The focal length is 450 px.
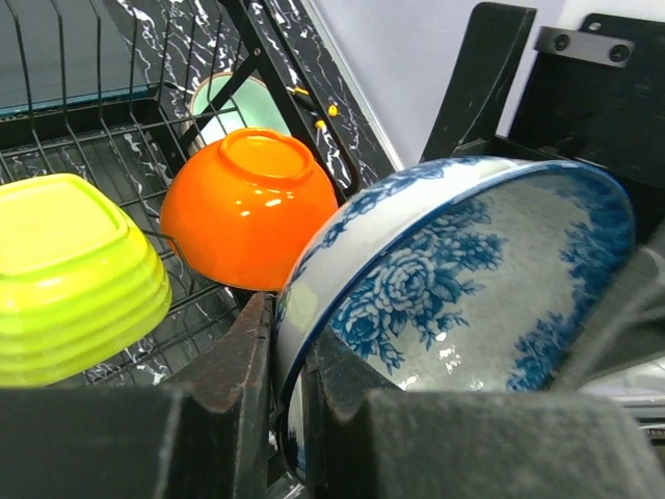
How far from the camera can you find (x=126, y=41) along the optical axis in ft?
1.782

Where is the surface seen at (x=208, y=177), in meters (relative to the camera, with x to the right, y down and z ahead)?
(-0.070, -0.040, 0.246)

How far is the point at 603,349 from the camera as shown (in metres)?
0.140

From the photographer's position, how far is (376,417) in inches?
1.47

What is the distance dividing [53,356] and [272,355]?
0.122 metres

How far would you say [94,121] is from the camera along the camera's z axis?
0.465 metres

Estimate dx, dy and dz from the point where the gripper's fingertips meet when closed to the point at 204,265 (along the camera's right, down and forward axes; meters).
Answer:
(-0.057, -0.010, 0.098)

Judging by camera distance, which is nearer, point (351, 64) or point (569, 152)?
point (569, 152)

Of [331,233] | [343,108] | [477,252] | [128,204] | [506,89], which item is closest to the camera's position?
[331,233]

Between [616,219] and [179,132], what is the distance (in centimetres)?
44.0

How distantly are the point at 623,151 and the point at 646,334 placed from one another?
0.218 ft

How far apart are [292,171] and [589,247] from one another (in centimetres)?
15.6

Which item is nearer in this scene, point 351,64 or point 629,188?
point 629,188

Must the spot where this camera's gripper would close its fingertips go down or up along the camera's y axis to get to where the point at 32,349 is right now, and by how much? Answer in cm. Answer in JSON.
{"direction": "down", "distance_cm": 2.1}

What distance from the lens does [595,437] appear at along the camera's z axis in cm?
3.3

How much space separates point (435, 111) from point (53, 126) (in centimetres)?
58.5

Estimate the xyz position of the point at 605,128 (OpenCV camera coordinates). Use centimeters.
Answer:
(10.2, -4.6, 17.8)

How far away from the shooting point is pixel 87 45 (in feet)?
1.515

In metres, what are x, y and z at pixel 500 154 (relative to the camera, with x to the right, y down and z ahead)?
(0.070, -0.040, 0.196)

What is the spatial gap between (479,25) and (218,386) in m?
0.172

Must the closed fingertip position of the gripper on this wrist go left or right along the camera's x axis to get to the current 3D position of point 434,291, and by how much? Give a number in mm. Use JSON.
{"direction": "right", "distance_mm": 52}

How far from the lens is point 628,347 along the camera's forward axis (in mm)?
160

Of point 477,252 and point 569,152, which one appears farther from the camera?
point 569,152

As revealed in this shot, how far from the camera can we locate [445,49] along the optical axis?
73.1 centimetres

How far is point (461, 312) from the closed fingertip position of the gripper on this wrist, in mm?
67

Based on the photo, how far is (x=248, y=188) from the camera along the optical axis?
242mm

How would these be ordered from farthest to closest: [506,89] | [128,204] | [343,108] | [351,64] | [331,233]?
[351,64] → [343,108] → [128,204] → [506,89] → [331,233]
